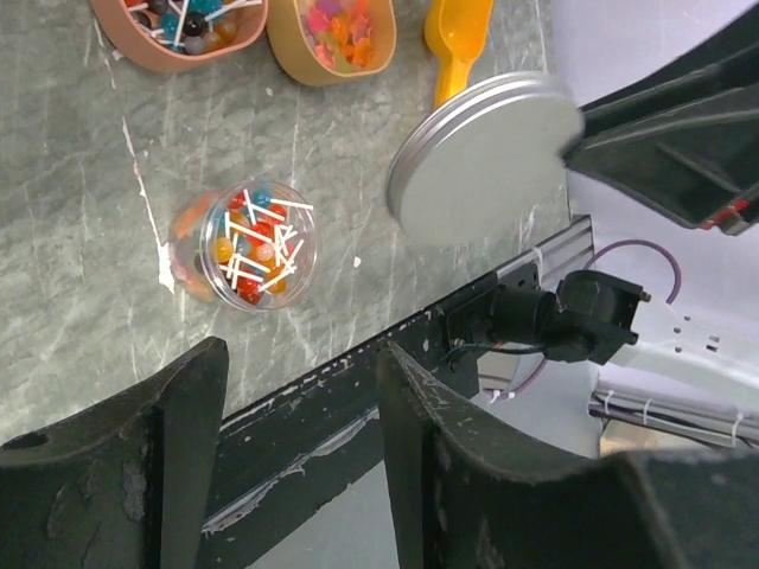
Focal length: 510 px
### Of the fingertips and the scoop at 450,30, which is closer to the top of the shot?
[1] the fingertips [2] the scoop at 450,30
[2] the scoop at 450,30

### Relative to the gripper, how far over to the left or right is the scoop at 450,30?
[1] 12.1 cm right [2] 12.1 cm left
[1] 12.1 cm right

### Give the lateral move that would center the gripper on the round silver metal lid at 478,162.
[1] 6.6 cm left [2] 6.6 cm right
[2] 6.6 cm right

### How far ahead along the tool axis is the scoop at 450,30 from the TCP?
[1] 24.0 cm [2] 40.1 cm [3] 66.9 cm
[2] 40.1 cm

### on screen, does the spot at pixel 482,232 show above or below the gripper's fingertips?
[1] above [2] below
[1] above

